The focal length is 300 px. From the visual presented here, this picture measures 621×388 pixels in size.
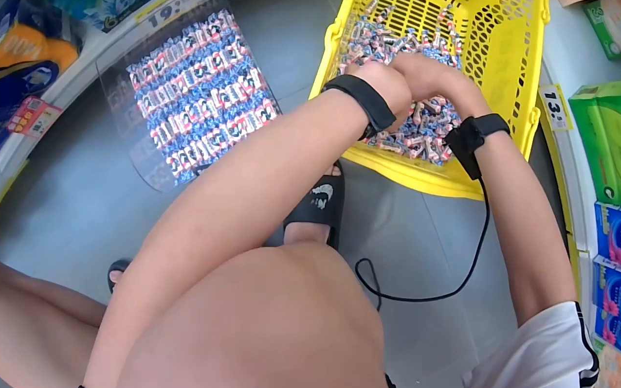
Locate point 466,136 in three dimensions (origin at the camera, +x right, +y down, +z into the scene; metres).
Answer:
(0.172, -0.067, 0.298)

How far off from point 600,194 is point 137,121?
100.0 centimetres

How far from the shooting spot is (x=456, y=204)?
59.4 centimetres

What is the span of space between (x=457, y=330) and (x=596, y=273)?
41.9cm

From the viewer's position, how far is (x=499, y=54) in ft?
1.332

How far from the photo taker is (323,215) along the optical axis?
1.680 feet

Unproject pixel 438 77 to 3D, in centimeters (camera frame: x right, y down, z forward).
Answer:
(14.8, -14.3, 31.6)

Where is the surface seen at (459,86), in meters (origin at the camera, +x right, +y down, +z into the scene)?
(0.169, -0.128, 0.300)

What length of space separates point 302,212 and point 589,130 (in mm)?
613

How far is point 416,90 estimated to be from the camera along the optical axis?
1.119 ft

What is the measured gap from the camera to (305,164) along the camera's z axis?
207 mm

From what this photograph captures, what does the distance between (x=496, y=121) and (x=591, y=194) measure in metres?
0.490

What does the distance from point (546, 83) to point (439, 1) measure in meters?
0.287

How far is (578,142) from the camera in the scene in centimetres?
43.8

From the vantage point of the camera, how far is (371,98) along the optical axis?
0.770ft

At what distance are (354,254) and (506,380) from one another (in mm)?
421

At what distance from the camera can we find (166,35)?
0.474m

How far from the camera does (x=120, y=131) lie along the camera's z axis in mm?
485
